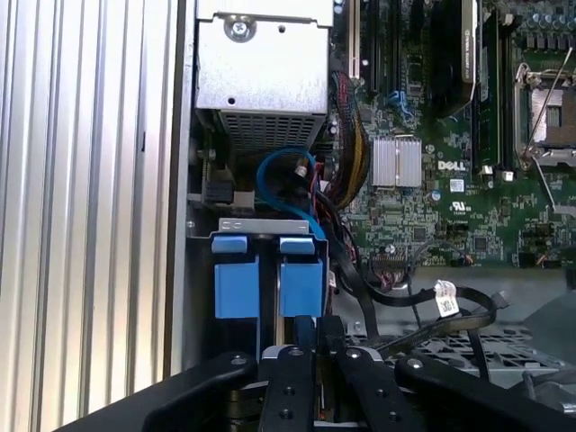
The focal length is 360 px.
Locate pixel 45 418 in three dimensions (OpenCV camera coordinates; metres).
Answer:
(-0.214, 0.174, 0.310)

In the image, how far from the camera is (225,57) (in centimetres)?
16.7

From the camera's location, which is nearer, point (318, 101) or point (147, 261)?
point (318, 101)

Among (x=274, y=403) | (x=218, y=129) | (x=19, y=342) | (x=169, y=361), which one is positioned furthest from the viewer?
(x=19, y=342)

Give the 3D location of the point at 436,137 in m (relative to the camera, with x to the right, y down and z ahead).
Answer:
(0.134, -0.076, 0.322)

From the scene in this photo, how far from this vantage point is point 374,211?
312 mm

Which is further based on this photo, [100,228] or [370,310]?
[100,228]

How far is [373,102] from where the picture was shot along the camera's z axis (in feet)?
1.043

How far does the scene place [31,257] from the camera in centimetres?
31.5

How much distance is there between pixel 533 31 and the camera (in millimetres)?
331

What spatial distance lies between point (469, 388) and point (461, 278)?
26.4 centimetres

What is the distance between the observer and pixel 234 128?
7.57 inches

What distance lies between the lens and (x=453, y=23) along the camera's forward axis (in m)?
0.271

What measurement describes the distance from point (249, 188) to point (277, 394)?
17.8 centimetres

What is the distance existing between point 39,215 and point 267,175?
0.222 m

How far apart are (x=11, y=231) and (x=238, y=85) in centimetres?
27.8

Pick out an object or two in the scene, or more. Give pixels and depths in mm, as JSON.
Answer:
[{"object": "disk", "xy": [301, 286], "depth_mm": 174}]

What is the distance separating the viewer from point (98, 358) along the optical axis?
1.036ft
